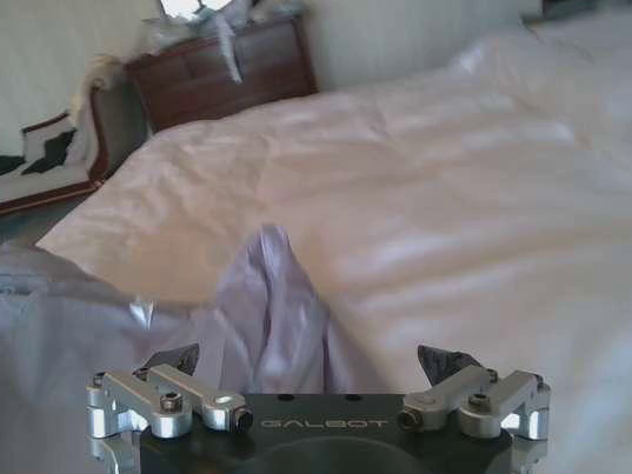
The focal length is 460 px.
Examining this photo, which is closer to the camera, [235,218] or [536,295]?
[536,295]

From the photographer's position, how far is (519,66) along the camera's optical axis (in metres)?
1.082

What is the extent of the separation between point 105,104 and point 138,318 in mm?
2794

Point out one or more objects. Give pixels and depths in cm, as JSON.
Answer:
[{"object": "jacket", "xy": [267, 304], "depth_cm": 44.9}]

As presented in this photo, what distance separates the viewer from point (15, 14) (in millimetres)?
3236

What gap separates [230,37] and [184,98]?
1.664 ft

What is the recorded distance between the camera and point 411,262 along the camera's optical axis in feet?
1.782

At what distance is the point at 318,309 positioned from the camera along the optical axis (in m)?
0.456

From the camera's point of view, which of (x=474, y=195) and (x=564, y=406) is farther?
(x=474, y=195)

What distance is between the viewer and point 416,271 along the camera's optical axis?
1.727 feet

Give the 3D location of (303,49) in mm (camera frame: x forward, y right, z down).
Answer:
(2909, -84, -1175)

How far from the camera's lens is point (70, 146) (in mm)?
3029

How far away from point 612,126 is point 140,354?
69.1cm

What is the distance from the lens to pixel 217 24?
9.246 ft

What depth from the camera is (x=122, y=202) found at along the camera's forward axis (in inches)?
40.05

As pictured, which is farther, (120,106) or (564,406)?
(120,106)

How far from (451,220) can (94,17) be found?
355.8 centimetres

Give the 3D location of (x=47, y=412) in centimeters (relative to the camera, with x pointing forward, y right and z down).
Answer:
(41.9, -25.7, 16.8)
